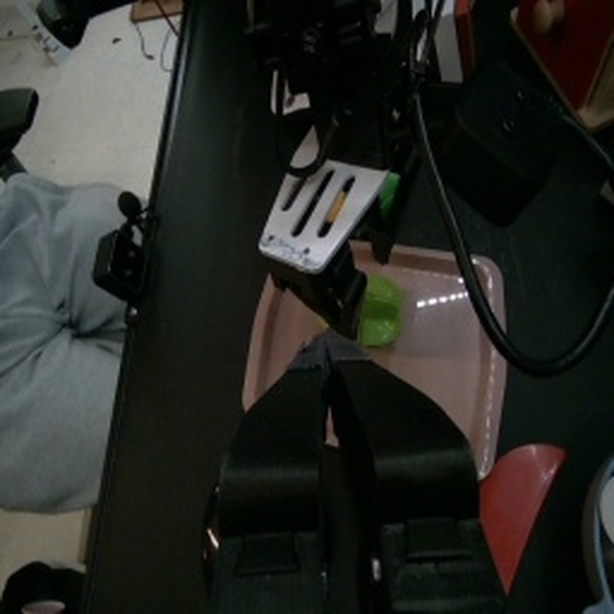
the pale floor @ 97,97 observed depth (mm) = 1489
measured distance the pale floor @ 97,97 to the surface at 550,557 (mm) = 1762
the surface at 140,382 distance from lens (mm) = 378
